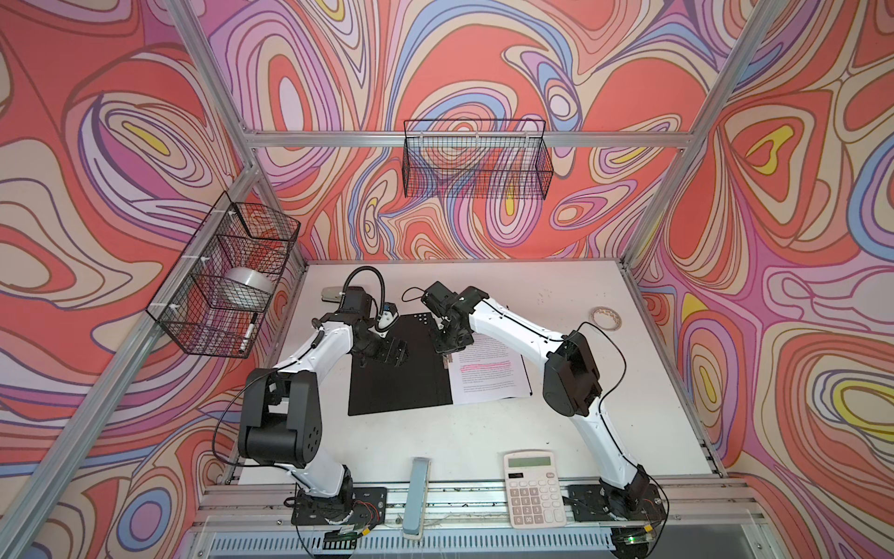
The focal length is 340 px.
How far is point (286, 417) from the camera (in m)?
0.478
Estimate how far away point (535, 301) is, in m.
1.126
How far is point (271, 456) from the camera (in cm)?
45.5
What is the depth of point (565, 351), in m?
0.604
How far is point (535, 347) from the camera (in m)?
0.584
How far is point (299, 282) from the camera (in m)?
1.235
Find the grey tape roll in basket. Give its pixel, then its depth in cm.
(263, 283), 75.0 cm
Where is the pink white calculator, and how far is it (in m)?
(536, 499), 0.737 m
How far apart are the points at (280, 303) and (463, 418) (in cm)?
70.8
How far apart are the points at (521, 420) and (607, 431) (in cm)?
29.9
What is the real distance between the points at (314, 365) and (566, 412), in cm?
42.4
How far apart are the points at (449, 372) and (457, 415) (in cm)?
11.9
